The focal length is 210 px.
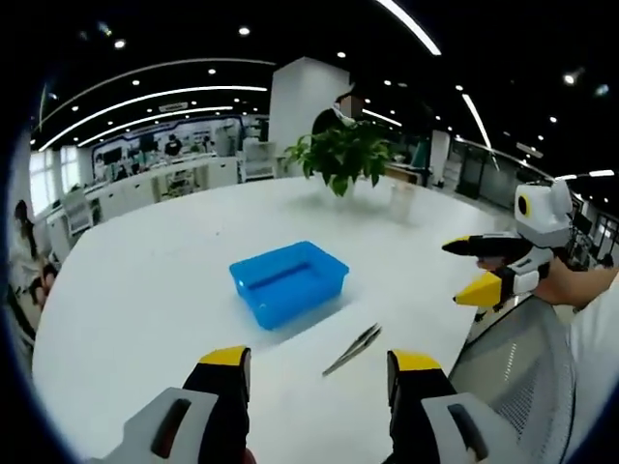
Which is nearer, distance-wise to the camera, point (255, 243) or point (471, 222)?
point (255, 243)

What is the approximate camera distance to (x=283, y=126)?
297.3 cm

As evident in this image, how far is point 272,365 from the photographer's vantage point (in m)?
0.225

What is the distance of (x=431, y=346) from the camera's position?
0.847 ft

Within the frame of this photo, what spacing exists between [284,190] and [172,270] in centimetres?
66.7

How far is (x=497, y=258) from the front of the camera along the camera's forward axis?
0.201 m

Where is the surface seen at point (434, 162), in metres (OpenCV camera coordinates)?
(2.881, -2.274, 4.276)

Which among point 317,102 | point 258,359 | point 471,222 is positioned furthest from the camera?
point 317,102

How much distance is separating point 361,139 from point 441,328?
60.3cm

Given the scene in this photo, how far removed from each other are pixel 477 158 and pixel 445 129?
1.075m

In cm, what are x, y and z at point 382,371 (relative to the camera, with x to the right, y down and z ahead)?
(8.0, 15.7, 22.7)

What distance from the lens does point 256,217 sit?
0.616 metres

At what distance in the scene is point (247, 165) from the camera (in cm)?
239.7

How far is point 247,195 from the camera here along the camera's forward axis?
2.697 ft

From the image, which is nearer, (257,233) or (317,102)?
(257,233)

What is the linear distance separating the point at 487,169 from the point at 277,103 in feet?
16.212

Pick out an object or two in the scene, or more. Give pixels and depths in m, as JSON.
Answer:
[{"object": "tweezers", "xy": [351, 350], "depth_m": 0.256}]

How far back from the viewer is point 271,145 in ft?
8.238
